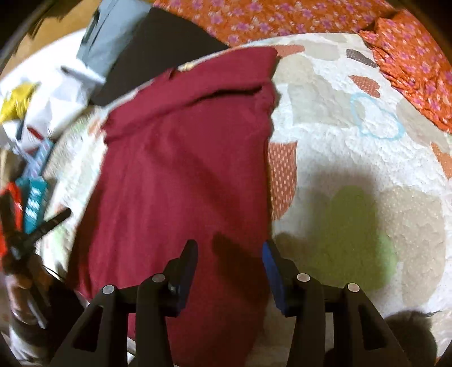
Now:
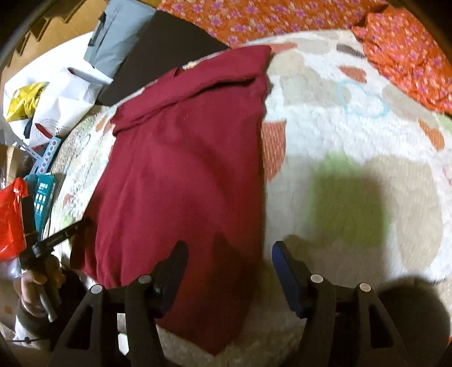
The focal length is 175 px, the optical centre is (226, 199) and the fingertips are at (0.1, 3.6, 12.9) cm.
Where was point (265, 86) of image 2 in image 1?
[272, 97]
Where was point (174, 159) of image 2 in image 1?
[170, 174]
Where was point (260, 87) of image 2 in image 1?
[266, 98]
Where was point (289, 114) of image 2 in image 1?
[300, 134]
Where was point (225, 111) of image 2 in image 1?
[226, 126]
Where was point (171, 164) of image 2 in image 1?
[167, 179]
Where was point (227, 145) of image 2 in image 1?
[229, 166]
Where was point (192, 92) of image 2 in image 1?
[190, 99]
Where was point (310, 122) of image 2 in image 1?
[324, 146]
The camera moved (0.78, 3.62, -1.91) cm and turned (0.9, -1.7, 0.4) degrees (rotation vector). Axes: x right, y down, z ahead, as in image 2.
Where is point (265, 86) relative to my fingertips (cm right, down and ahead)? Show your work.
Same point in image 1: (272, 97)
Lens distortion: too large to triangulate
Depth ≈ 20.6 cm
Right of the camera ≈ 5.6 cm
Down from the camera ≈ -16.1 cm
Offset = (right, down, depth) - fingertips = (5.6, -16.1, 20.6) - (0.1, 3.6, 12.9) = (5.5, -19.7, 7.7) cm
Would the fingertips close on that exact spot? no
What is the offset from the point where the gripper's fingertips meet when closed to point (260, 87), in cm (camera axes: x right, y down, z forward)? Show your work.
Same point in image 1: (266, 98)
Lens distortion: too large to triangulate
Depth ≈ 20.9 cm
Right of the camera ≈ 4.8 cm
Down from the camera ≈ -16.0 cm
Offset = (right, down, depth) - fingertips = (4.8, -16.0, 20.9) - (0.1, 3.6, 12.9) = (4.7, -19.6, 8.0) cm
Would the fingertips close on that exact spot? no
